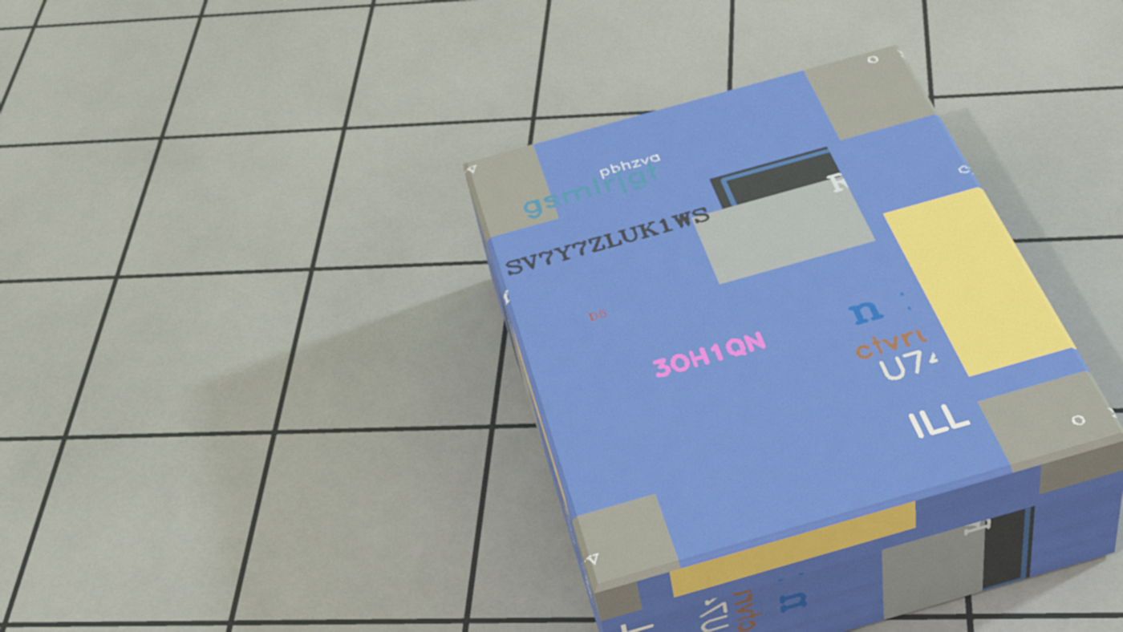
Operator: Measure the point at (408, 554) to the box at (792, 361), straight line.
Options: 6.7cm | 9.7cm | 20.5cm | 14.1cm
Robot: 6.7cm
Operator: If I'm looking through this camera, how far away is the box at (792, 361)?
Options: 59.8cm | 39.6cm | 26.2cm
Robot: 26.2cm
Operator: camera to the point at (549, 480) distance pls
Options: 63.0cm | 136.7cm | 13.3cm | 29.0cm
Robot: 29.0cm
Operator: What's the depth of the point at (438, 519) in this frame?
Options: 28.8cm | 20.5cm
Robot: 28.8cm
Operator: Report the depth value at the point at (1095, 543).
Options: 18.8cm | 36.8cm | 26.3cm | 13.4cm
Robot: 26.3cm
